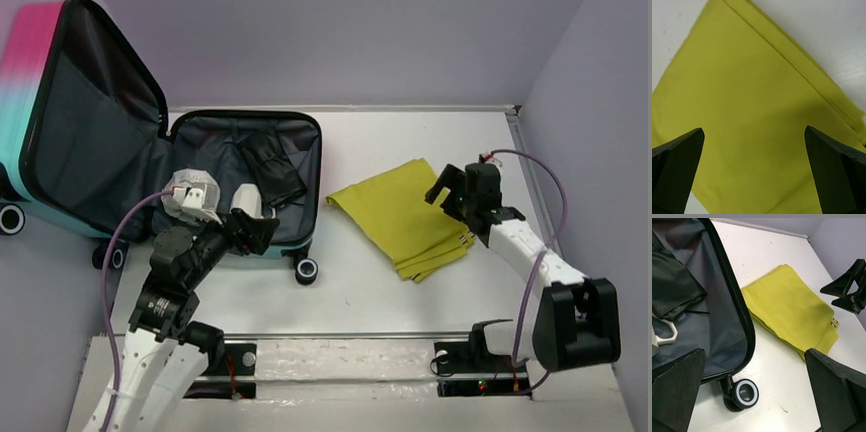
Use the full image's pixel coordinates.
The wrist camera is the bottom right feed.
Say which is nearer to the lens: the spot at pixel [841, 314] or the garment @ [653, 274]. The garment @ [653, 274] is nearer the lens.
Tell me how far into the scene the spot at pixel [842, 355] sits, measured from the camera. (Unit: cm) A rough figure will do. About 60 centimeters.
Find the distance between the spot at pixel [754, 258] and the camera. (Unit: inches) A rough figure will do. It's roughly 25 inches from the lens.
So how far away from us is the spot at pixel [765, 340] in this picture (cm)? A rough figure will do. Looks like 48 centimeters.
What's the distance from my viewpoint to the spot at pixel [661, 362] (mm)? Approximately 316 millimeters.
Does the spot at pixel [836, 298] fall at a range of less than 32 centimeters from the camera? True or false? False.
